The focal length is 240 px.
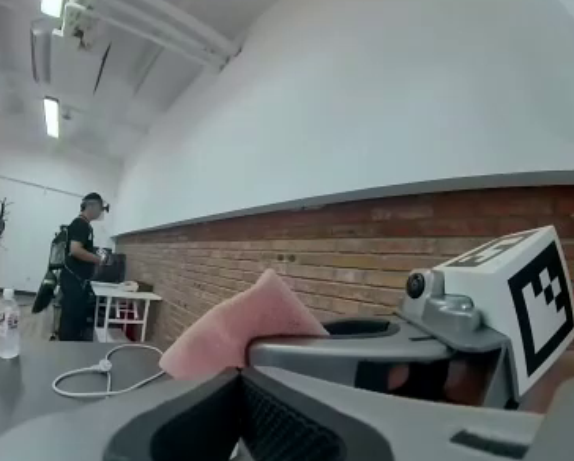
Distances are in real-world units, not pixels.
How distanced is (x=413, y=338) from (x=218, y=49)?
2.298 m

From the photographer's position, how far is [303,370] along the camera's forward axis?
10.6cm

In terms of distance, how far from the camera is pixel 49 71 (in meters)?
1.547

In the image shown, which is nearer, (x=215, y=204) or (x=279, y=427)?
(x=279, y=427)

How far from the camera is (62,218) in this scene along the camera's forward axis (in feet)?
11.192

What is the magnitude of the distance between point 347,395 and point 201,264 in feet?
5.613

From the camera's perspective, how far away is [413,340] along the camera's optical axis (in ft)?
0.367

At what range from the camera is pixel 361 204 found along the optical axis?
96.1cm

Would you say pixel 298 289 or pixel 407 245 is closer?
pixel 407 245

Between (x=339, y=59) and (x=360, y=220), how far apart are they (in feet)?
2.435

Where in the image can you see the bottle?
[7,322]

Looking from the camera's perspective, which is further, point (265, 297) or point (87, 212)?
point (87, 212)

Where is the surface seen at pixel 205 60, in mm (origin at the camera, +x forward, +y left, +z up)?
(1747, 623, 1474)

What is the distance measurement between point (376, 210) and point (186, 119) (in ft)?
6.893

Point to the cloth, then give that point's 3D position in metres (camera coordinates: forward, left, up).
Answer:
[240,322], at (0.124, 0.025, -0.051)

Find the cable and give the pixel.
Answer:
[106,371]

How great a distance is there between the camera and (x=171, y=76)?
232.0 cm

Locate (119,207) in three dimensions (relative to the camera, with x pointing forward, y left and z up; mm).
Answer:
(3768, 3112, 493)

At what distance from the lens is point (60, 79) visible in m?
1.753

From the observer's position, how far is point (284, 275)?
1.133m
